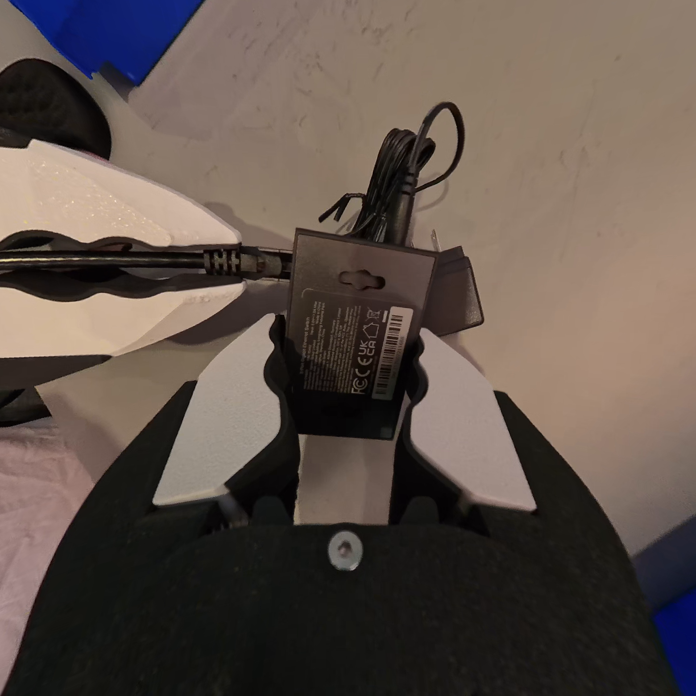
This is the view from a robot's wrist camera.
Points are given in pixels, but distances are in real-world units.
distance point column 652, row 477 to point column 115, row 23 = 41.9 cm
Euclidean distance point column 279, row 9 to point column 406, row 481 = 30.4 cm
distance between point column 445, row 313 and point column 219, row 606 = 13.4 cm
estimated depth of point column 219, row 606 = 4.2 cm
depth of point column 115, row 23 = 19.2 cm
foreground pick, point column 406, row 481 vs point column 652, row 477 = point column 406, row 481
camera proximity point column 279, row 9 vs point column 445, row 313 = point column 445, row 313
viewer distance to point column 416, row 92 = 18.1 cm
